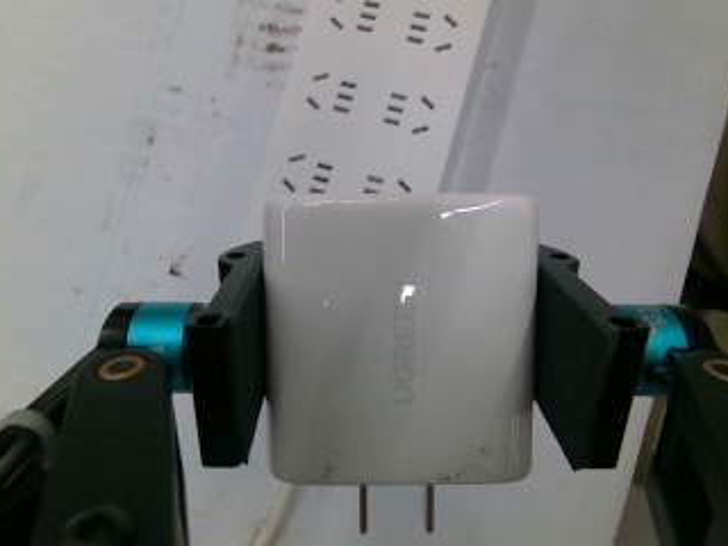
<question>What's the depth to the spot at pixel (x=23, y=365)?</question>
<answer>Depth: 26.9 centimeters.</answer>
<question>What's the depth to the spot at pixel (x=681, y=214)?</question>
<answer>Depth: 25.6 centimeters.</answer>
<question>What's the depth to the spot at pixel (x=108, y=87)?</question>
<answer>Depth: 27.6 centimeters.</answer>
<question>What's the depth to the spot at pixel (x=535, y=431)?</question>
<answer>Depth: 25.4 centimeters.</answer>
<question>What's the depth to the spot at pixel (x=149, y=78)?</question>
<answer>Depth: 27.6 centimeters.</answer>
